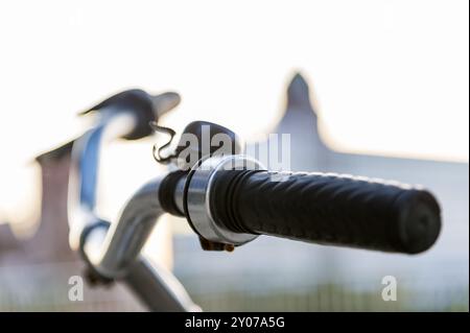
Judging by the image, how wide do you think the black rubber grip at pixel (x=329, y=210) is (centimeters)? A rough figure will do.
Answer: Approximately 4 centimeters.
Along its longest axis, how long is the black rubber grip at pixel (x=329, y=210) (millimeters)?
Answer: It comes to about 117 millimeters.
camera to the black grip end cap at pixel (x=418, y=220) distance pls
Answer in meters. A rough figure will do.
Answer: Maybe 0.53 meters.
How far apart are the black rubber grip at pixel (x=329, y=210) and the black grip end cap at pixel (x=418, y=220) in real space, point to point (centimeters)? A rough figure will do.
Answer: About 5 centimeters apart.
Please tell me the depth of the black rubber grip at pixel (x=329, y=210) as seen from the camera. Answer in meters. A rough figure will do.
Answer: Maybe 0.55 meters.
